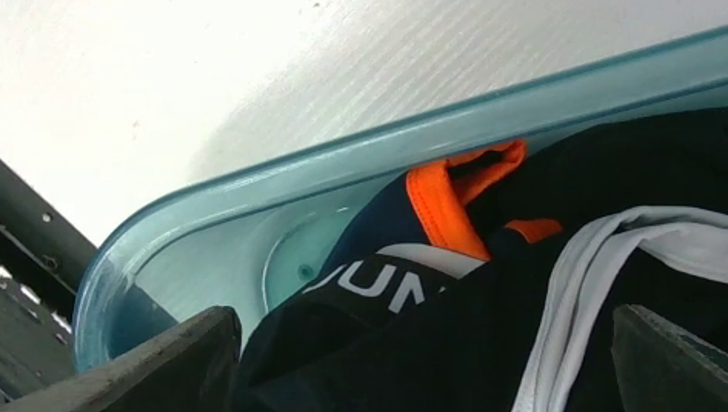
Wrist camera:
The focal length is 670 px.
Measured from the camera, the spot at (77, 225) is 0.335 m away.
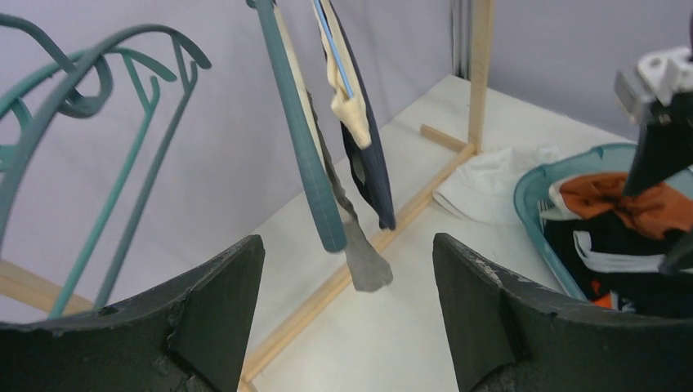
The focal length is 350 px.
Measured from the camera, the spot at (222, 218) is 0.674 m away.
